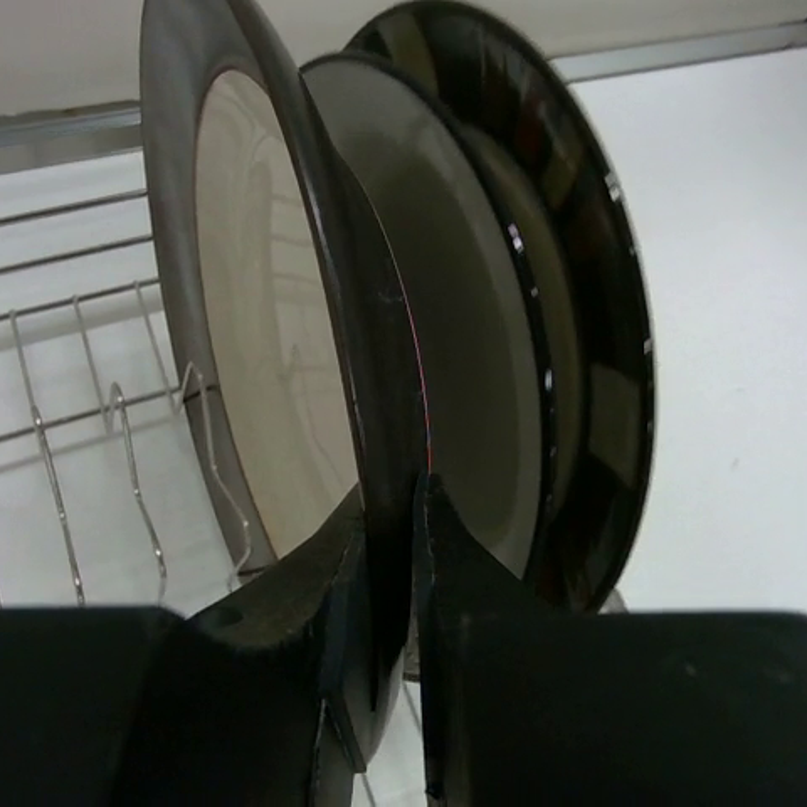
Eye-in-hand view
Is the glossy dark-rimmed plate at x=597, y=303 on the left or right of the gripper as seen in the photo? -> right
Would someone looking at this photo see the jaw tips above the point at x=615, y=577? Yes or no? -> yes
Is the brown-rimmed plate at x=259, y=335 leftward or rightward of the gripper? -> left
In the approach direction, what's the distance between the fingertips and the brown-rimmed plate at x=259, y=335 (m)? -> 0.074 m
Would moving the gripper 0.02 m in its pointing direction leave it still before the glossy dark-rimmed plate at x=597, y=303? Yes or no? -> yes
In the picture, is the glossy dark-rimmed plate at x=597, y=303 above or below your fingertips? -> above
